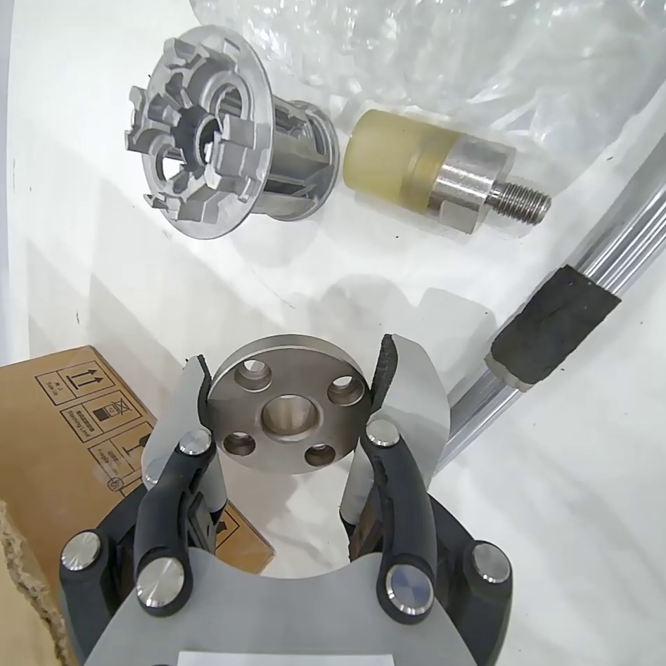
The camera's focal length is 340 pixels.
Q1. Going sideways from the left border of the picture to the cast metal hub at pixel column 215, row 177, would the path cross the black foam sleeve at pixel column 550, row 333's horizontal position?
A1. no

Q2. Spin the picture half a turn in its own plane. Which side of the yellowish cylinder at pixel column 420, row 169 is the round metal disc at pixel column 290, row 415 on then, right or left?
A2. right

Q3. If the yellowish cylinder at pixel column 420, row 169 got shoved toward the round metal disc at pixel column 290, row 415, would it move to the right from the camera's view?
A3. no

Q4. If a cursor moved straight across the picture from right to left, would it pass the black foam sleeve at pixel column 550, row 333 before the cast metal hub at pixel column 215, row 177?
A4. yes

